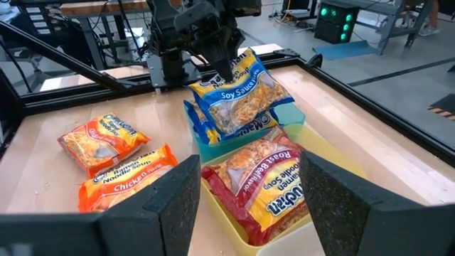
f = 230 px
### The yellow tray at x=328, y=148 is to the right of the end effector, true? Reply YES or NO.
YES

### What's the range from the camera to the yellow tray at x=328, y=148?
336 mm

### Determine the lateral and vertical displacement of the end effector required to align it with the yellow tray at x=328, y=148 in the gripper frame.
right 138 mm, down 90 mm

